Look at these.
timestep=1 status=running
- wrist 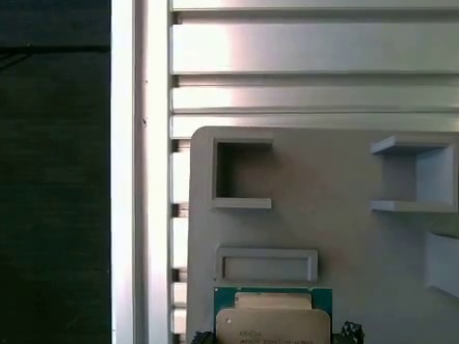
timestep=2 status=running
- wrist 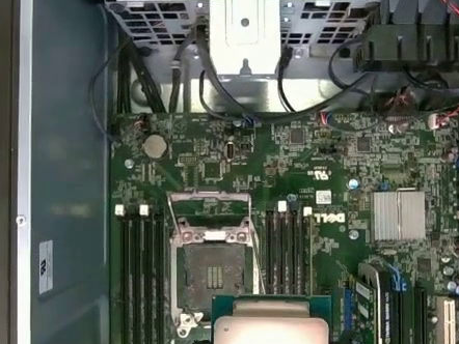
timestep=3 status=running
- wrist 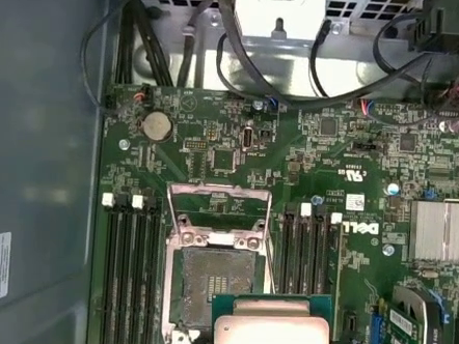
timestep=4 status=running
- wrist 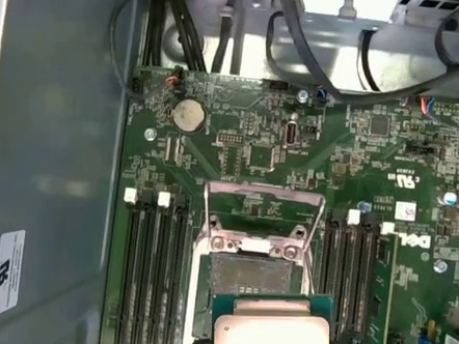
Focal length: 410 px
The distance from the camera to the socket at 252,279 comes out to 256 millimetres.
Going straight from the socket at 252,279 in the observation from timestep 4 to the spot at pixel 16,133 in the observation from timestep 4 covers 160 millimetres.
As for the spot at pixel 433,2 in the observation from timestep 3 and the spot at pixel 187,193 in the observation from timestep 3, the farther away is the spot at pixel 187,193 in the observation from timestep 3.
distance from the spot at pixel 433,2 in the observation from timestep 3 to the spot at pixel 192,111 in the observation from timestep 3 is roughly 168 millimetres
